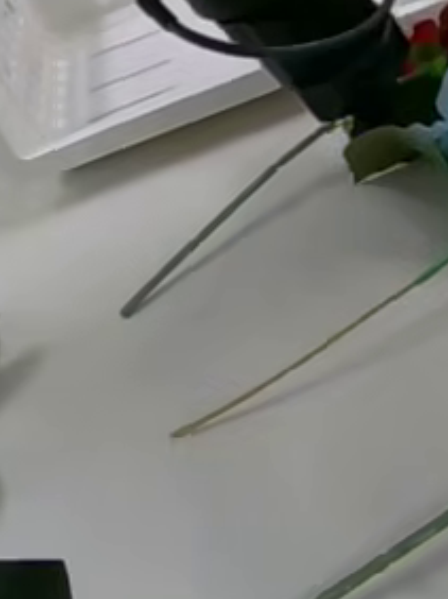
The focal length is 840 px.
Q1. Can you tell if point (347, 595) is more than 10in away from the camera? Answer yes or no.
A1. Yes.

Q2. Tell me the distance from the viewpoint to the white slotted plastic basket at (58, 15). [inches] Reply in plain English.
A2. I'd say 29.6in.

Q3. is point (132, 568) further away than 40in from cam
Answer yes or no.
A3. No.

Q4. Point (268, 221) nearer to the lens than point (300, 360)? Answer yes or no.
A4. No.

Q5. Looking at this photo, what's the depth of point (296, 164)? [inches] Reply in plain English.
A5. Depth: 21.1in.

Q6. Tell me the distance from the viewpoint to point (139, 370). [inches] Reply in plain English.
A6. The camera is 18.4in from point (139, 370).

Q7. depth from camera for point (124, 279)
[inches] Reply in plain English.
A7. It's roughly 20.6in from the lens.

